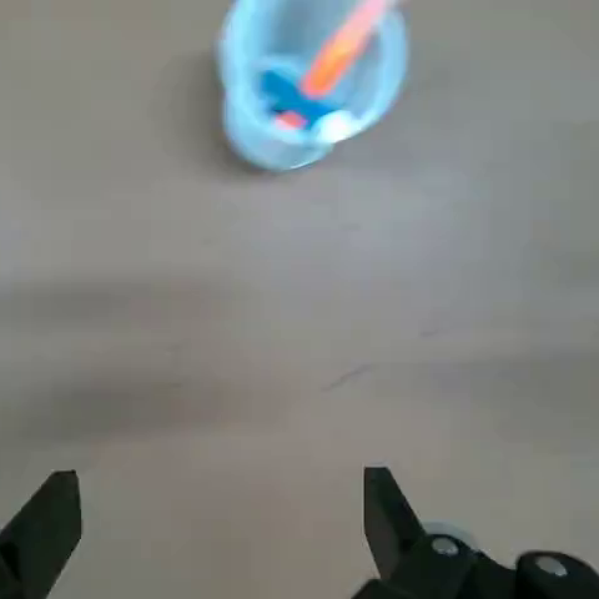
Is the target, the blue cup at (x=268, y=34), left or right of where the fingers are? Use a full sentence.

Relative to my fingers, the blue cup at (x=268, y=34) is on my right.

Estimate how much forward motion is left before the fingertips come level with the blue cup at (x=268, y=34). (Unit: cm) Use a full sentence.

The along-axis distance from the fingertips to the blue cup at (x=268, y=34) works out to 14.6 centimeters.

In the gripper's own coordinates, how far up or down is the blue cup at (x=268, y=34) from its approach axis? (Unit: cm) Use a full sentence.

The up/down offset of the blue cup at (x=268, y=34) from the tool axis, in the gripper's frame, is 19.4 centimeters up.

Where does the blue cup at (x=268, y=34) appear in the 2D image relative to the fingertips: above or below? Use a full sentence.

In the 2D image, the blue cup at (x=268, y=34) is above the fingertips.

